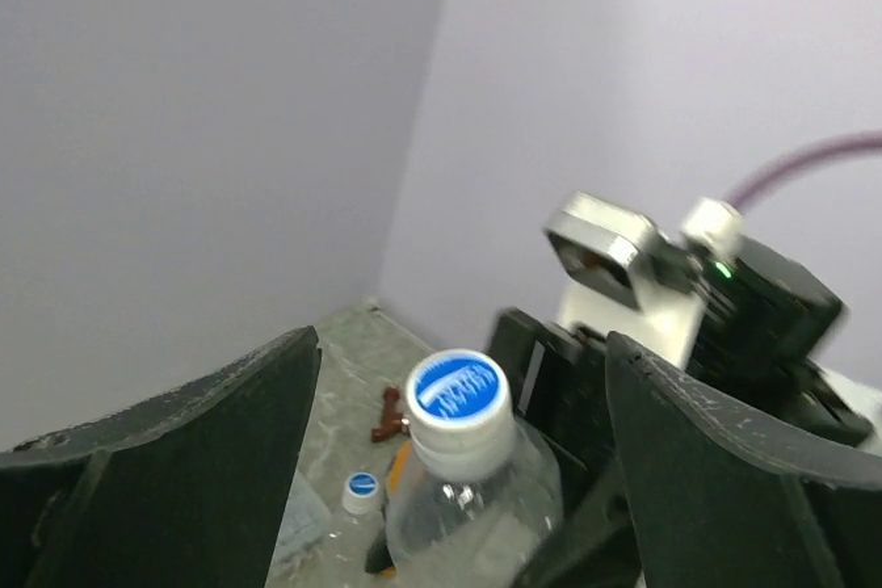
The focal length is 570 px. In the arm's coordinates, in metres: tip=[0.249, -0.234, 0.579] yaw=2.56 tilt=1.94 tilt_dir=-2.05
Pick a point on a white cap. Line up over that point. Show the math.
White cap: at (456, 385)
Going straight down, the gripper lands at: (443, 398)
Offset right in the picture ≈ 0.003 m
Offset up in the picture ≈ 0.004 m
Picture right, in the arm's axes = (cos(yaw), sin(yaw)) = (cos(2.56), sin(2.56)) = (-0.836, 0.549)
Picture up, in the arm's axes = (-sin(yaw), cos(yaw)) = (-0.549, -0.836)
Move = offset right × picture right + offset up × picture up = 0.003 × (-0.836, 0.549) + 0.004 × (-0.549, -0.836) = (-0.005, -0.002) m
New position = tip + move = (0.249, -0.234) + (-0.005, -0.002) = (0.244, -0.236) m
Distance to move = √((-0.005)² + (-0.002)²) = 0.005 m
Lined up before moving (within 0.02 m)? 0.005 < 0.02, so yes
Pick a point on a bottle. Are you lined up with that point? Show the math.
Bottle: at (475, 503)
Going straight down, the gripper lands at: (443, 398)
Offset right in the picture ≈ 0.017 m
Offset up in the picture ≈ -0.008 m
Picture right, in the arm's axes = (cos(yaw), sin(yaw)) = (cos(2.56), sin(2.56)) = (-0.836, 0.549)
Picture up, in the arm's axes = (-sin(yaw), cos(yaw)) = (-0.549, -0.836)
Move = offset right × picture right + offset up × picture up = 0.017 × (-0.836, 0.549) + (-0.008) × (-0.549, -0.836) = (-0.010, 0.016) m
New position = tip + move = (0.249, -0.234) + (-0.010, 0.016) = (0.239, -0.218) m
Distance to move = √((-0.010)² + 0.016²) = 0.019 m
Lined up (within 0.02 m)? 0.019 < 0.02, so yes
